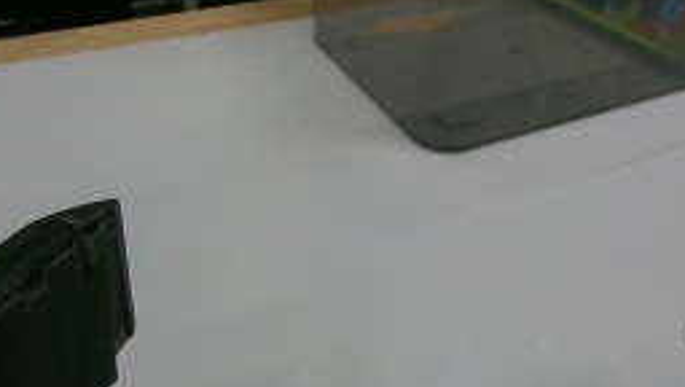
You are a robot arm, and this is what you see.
distance from pixel 68,173 to pixel 76,200?
1: 23mm
2: 12mm
1
Q: distance between pixel 20,192 and pixel 205,350?
1: 81mm
2: 221mm
3: 134mm
4: 365mm
3
What depth does the camera see pixel 20,192 at?
1: 135mm
2: 68mm
3: 270mm
4: 536mm
3
In this picture, how far from the camera is pixel 205,350?
1: 718mm
2: 378mm
3: 199mm
3
Find which of pixel 68,173 and pixel 60,232 lies farther from the camera.
1: pixel 68,173
2: pixel 60,232
1
